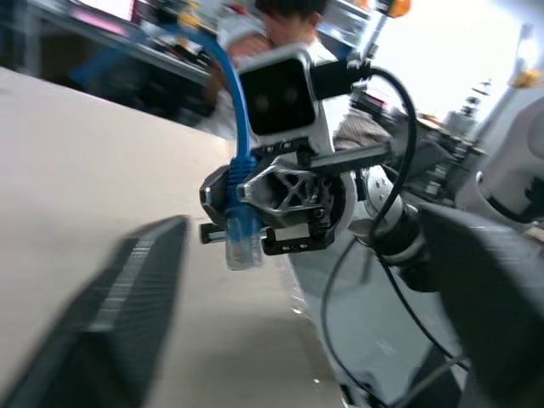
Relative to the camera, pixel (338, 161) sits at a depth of 182 mm.
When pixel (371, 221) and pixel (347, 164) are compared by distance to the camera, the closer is pixel (347, 164).
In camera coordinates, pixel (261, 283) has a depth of 350 mm.
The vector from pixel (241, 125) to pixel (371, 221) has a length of 169 mm.
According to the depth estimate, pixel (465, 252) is 75 mm from the camera.
